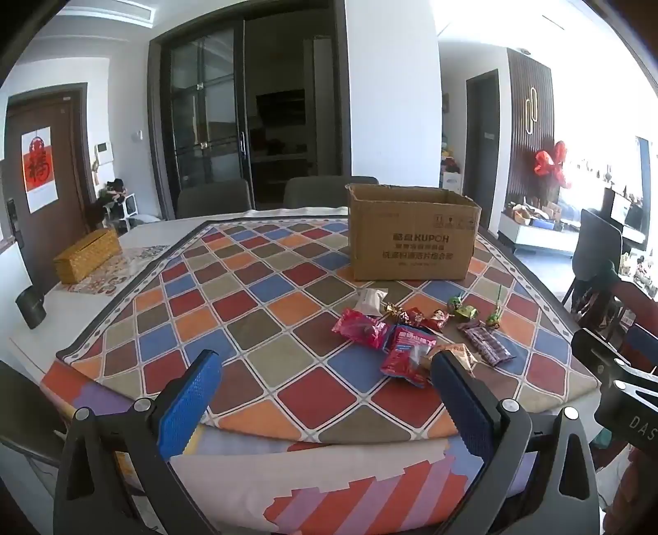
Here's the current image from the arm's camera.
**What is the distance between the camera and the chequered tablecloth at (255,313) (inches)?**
~15.5 inches.

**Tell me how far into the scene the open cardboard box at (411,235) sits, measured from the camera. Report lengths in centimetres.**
~40.3 centimetres.

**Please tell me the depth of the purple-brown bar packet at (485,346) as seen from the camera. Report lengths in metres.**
~0.292 metres.

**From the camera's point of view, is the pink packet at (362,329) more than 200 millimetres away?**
Yes.

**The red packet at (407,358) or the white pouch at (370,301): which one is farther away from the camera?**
The white pouch.

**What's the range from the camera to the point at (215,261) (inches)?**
~22.1 inches.

